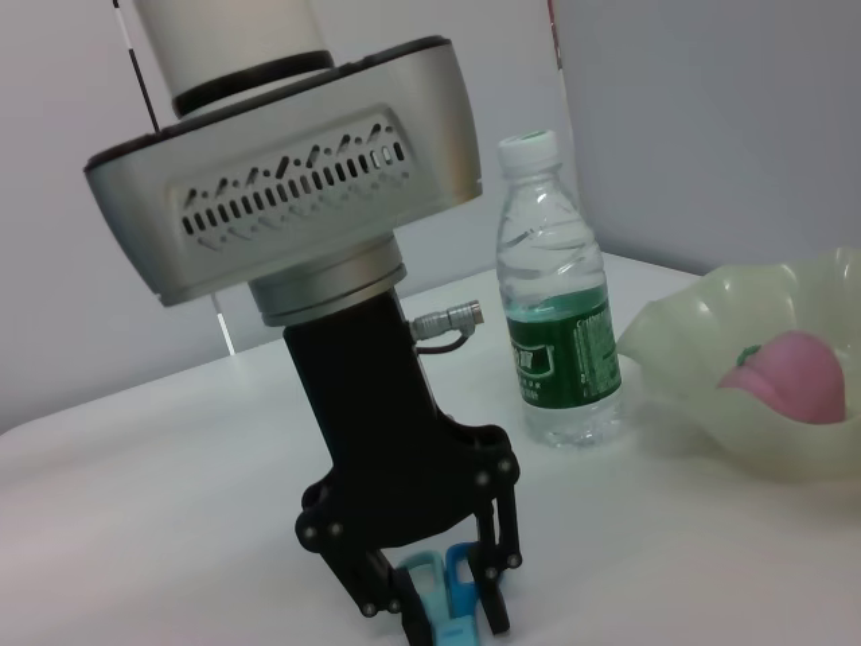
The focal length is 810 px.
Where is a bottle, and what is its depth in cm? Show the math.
Location: (548, 255)
Endpoints: (525, 137), (583, 446)
Size in the image = sqrt((583 - 525)**2 + (446 - 137)**2) = 314 px
True size ~ 17.7 cm
Distance = focal length * true size / size in the image = 810 * 17.7 / 314 = 45.7 cm
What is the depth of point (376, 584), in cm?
31.4
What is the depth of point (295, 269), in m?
0.264
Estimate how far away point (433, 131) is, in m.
0.243
